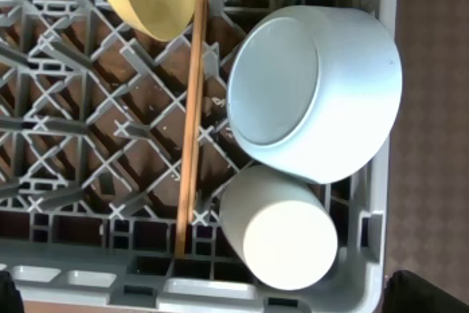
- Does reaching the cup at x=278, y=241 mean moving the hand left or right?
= right
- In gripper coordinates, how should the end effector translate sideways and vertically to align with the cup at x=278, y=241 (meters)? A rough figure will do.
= right: 0.05 and down: 0.10
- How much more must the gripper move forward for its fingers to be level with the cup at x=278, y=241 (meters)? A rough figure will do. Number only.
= 0.14
